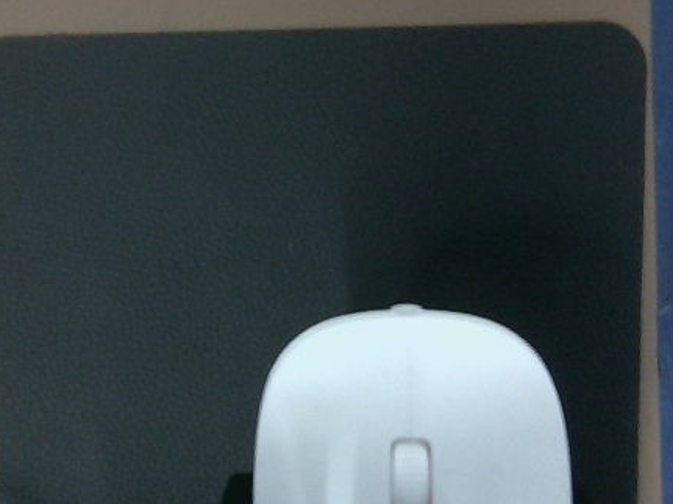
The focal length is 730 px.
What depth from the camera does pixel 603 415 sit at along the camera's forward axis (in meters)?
0.182

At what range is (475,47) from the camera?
17.2 cm

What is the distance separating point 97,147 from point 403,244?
0.079 meters

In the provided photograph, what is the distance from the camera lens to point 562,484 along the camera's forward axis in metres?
0.130

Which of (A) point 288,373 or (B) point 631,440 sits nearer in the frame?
(A) point 288,373

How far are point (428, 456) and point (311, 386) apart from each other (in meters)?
0.025

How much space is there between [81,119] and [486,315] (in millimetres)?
110

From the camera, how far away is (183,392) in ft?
0.606

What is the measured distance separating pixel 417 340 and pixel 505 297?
2.08 inches

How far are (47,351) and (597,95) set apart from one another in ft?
0.491

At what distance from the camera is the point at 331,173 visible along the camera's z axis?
0.579ft

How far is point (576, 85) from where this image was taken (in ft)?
0.565

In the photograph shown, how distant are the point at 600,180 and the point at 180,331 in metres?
0.110

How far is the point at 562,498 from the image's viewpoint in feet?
0.438

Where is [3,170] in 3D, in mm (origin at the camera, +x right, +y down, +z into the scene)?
(-82, -20, 180)

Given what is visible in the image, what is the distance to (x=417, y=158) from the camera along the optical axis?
17.5 cm

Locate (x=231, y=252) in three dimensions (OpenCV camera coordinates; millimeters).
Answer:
(-26, 0, 180)

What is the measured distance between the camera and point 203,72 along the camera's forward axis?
0.575ft

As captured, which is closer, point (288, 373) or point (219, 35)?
point (288, 373)

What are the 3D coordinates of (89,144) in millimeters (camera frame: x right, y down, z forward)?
(-60, -26, 178)

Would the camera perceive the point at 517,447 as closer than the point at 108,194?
Yes
